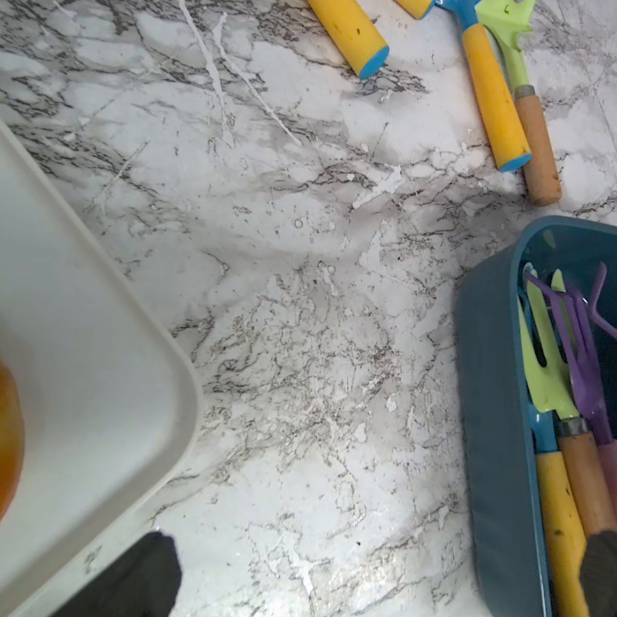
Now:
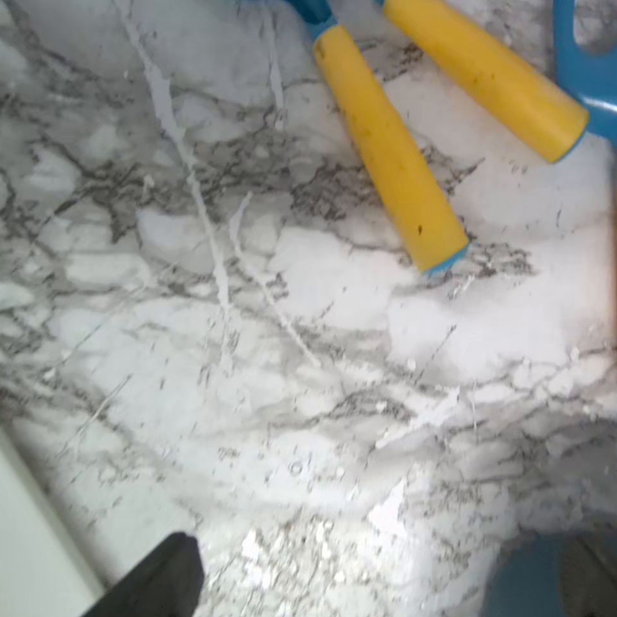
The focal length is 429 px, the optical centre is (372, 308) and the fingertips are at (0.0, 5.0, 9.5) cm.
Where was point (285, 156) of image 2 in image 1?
out of view
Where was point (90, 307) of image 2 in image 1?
[102, 83]
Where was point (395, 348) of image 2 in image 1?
[351, 135]
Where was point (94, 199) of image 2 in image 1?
out of view
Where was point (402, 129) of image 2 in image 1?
out of view
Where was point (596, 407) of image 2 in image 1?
[485, 182]
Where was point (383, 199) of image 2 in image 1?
[325, 21]
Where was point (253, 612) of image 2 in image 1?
[286, 348]
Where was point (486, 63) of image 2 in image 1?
out of view
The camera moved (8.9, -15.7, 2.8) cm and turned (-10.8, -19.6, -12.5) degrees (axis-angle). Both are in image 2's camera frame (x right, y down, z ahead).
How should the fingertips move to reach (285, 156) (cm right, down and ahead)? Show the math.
Same point in image 1: out of view, so can't triangulate
Depth by eye ≈ 18.7 cm
Right of the camera ≈ -3.8 cm
Down from the camera ≈ -6.2 cm
From the fingertips = (right, down, depth) - fingertips = (-3.8, -6.2, 18.7) - (0.0, 5.0, 9.5) = (-3.8, -11.2, 9.2) cm
Between the fingers? no
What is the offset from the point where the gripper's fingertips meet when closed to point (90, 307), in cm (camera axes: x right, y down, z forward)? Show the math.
Same point in image 1: (102, 83)
Lens distortion: small
With the camera's turn undone = (102, 83) rotated by (10.8, 19.6, 12.5) degrees = (315, -34)
Parallax in y = -34 - 307 = -341 px
Pixels from centre = -34 - 308 = -342 px
Depth = (focal length × move down - pixels from centre × move ahead) / parallax = (429 × (-15.7) - (-342) × 2.8) / (-341) = (-6735.3 - (-957.6)) / (-341) = -5777.7 / (-341) = 16.9 cm
Right of the camera = (x - centre x) × depth / focal length = (90 - 372) × 16.9 / 429 = -11.1 cm
Down from the camera = (y - centre y) × depth / focal length = (307 - 308) × 16.9 / 429 = 0.0 cm
From the fingertips = (right, down, depth) - fingertips = (-11.1, 0.0, 16.9) - (0.0, 5.0, 9.5) = (-11.1, -5.0, 7.4) cm
Between the fingers? no
